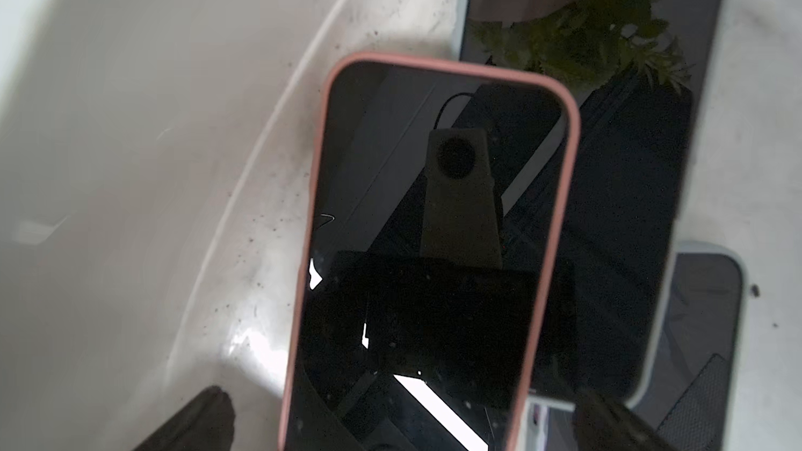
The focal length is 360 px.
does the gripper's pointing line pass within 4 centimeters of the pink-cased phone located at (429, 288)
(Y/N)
Y

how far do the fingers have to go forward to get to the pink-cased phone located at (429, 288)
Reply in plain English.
Depth-wise, along the approach, the pink-cased phone located at (429, 288) lies in front of the fingers by 23 millimeters.

